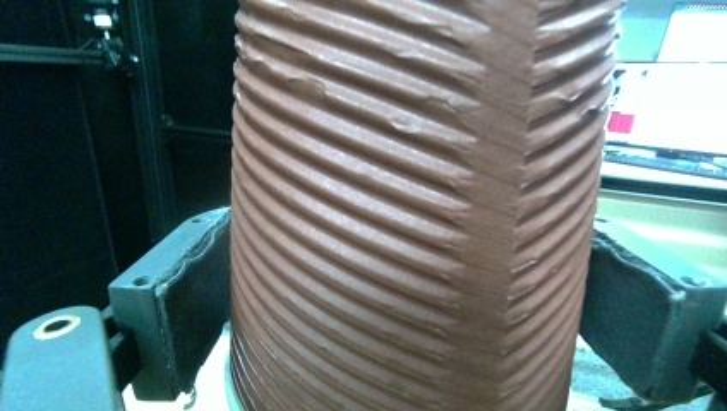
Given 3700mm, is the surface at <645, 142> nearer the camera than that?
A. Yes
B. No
A.
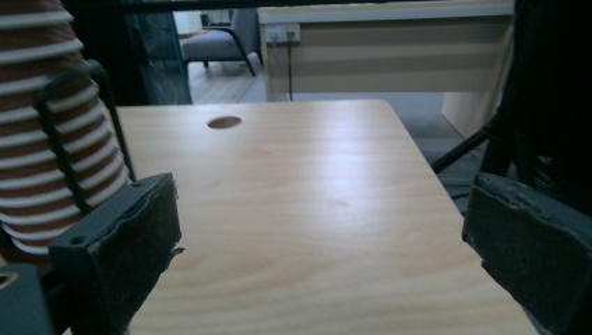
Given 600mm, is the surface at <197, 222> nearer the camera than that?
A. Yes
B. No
A.
